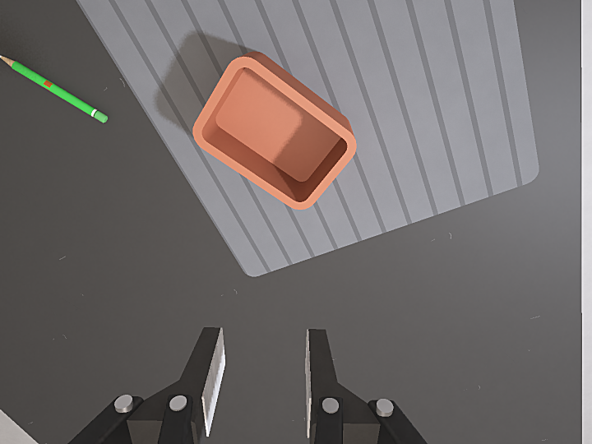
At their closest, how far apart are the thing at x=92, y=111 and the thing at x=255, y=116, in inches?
4.2 in
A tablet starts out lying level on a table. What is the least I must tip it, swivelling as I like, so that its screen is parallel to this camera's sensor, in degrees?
29 degrees
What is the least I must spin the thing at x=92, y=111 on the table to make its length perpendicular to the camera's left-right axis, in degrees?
61 degrees
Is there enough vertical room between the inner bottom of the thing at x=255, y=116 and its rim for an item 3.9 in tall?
No
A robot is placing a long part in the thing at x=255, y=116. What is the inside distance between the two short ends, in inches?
4.5 in
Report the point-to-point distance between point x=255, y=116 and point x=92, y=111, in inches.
6.6 in
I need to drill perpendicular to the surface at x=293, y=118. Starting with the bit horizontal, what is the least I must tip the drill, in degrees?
90 degrees
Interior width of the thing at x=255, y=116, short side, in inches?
3.0 in
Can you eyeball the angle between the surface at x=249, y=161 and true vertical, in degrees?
0 degrees
